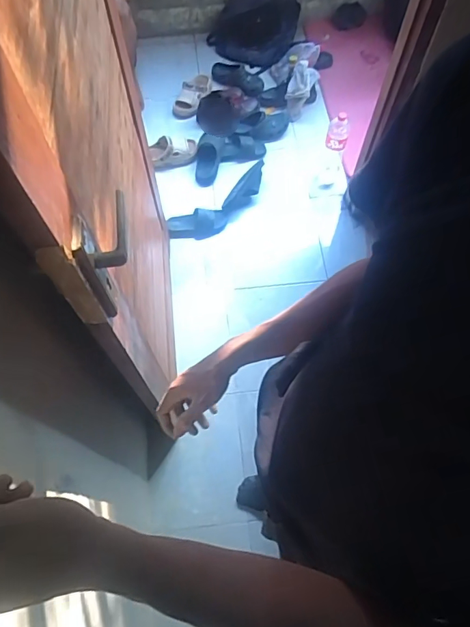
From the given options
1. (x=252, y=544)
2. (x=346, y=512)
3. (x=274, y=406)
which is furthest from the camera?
(x=252, y=544)

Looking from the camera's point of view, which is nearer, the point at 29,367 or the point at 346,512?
the point at 346,512

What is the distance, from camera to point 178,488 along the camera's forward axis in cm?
145.5

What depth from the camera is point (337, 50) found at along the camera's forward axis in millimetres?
2263

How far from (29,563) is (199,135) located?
2059 millimetres

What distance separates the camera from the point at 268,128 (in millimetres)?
2121

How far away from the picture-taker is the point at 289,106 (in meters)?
2.121

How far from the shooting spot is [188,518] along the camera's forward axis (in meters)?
1.428

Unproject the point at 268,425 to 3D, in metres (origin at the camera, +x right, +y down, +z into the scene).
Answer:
(0.039, 0.131, 0.527)

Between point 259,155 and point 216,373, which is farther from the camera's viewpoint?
point 259,155

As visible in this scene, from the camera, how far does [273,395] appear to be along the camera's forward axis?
1.782 ft

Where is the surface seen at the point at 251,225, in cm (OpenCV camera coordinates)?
(7.1, -38.8, 200.0)

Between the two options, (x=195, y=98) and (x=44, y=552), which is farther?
(x=195, y=98)

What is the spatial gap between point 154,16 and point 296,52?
0.883 meters

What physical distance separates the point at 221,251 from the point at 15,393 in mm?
1381

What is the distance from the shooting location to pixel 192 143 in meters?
2.049

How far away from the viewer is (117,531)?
315mm

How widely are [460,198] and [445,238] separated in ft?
0.524

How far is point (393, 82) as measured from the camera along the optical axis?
1.338m

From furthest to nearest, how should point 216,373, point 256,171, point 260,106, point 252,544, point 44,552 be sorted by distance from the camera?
1. point 260,106
2. point 256,171
3. point 252,544
4. point 216,373
5. point 44,552

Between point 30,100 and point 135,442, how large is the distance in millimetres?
993

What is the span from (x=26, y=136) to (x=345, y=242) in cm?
149.4

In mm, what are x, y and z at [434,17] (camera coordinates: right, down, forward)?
(505, -748, 1144)
